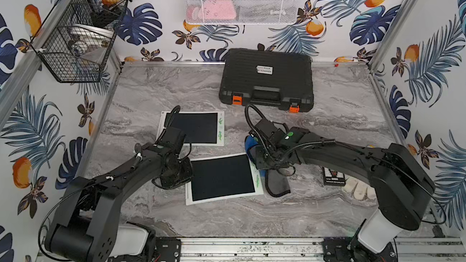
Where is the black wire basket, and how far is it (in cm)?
(76, 44), 84.8 cm
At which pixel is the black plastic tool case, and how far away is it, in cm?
(259, 77), 110.9 cm
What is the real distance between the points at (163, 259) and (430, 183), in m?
0.682
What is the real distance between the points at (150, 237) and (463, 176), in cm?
88.8
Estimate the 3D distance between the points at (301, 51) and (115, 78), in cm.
87.5
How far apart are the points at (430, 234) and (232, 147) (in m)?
0.657
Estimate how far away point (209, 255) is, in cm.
77.0
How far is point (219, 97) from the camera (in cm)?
107.8
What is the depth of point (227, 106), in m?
1.089
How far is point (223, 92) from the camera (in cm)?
105.0
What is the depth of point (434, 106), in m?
0.895
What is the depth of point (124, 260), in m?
0.749
